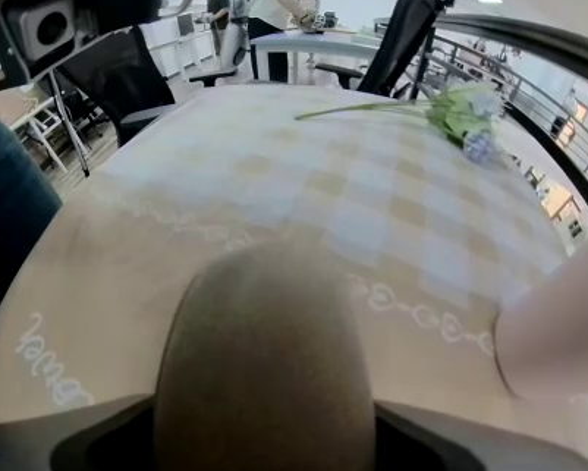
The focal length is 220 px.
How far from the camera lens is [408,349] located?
4.59 inches

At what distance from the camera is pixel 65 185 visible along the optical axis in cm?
130.3

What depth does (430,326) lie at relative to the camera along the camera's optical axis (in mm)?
127

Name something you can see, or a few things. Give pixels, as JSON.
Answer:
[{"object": "glasses case", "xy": [266, 382]}]

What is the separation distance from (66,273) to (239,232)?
16.3 cm

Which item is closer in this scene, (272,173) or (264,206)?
(264,206)

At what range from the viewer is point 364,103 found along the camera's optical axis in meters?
0.362

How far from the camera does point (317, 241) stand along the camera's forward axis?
6.49 inches

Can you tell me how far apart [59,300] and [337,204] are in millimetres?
252

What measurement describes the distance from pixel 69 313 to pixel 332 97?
0.456m

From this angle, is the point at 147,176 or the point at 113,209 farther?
the point at 147,176

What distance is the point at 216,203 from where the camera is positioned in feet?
0.612

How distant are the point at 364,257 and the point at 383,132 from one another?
0.215m

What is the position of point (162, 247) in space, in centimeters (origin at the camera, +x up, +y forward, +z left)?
(-0.5, 15.5, 10.2)

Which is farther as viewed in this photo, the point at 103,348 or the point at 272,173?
the point at 272,173

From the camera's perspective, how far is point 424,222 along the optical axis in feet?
0.615

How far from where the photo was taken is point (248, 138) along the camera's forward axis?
261 millimetres

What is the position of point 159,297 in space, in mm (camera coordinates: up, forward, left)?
(-39, 128, 91)
